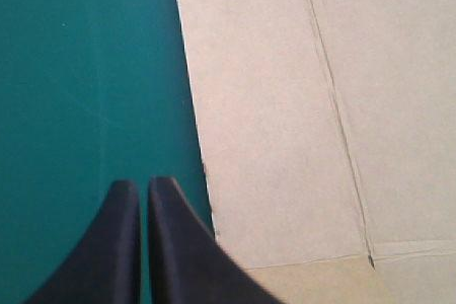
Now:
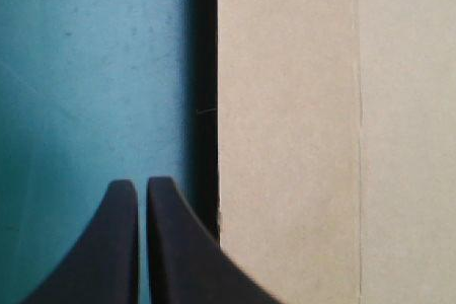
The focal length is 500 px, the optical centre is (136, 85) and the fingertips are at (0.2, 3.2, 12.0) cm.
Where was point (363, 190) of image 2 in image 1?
[345, 137]
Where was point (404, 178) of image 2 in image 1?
[388, 122]
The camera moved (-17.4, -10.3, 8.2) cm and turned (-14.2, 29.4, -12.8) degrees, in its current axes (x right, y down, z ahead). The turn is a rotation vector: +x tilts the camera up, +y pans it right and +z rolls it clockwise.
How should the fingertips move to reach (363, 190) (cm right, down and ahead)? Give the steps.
In image 1: (345, 137)
Lens distortion: small
Without the rotation = (345, 137) rotated by (14.2, -29.4, 12.8) degrees = (76, 25)
Disparity in x = 76 - 363 = -287 px
Pixels from centre = 76 - 136 = -60 px
Depth = (focal length × move right - pixels from centre × move ahead) / disparity = (500 × (-17.4) - (-60) × 8.2) / (-287) = (-8700 - (-492)) / (-287) = -8208 / (-287) = 28.6 cm
Right of the camera ≈ 12.8 cm
Down from the camera ≈ 6.0 cm
Offset = (right, down, depth) - fingertips = (12.8, 6.0, 28.6) - (0.2, 3.2, 12.0) = (12.6, 2.8, 16.6) cm
Would closing now pinch that exact spot? no
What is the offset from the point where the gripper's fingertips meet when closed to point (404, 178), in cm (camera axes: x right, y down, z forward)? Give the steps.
In image 1: (388, 122)
Lens distortion: small
Without the rotation = (388, 122) rotated by (14.2, -29.4, 12.8) degrees = (115, 20)
Disparity in x = 115 - 404 = -289 px
Pixels from centre = 115 - 136 = -21 px
Depth = (focal length × move right - pixels from centre × move ahead) / disparity = (500 × (-17.4) - (-21) × 8.2) / (-289) = (-8700 - (-172.2)) / (-289) = -8527.8 / (-289) = 29.5 cm
Right of the camera ≈ 15.6 cm
Down from the camera ≈ 5.5 cm
Offset = (right, down, depth) - fingertips = (15.6, 5.5, 29.5) - (0.2, 3.2, 12.0) = (15.4, 2.3, 17.5) cm
Would closing now pinch that exact spot? no
